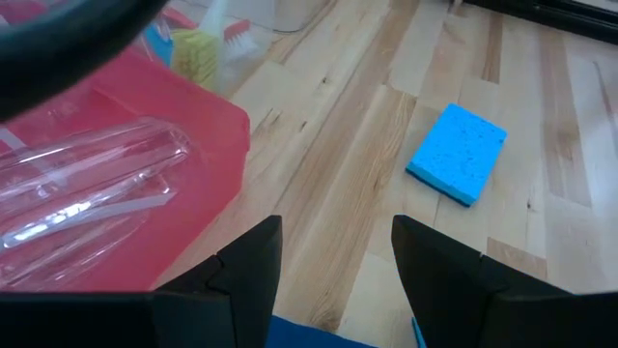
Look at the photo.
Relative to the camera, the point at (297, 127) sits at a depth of 300 millimetres.
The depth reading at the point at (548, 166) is 303 millimetres.
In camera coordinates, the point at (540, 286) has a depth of 60 millimetres.
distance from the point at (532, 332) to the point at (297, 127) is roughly 266 millimetres
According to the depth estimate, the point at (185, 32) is 263 millimetres from the camera.
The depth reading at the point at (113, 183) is 179 millimetres.
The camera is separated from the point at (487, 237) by 248 millimetres.
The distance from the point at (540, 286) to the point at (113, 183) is 199 millimetres.
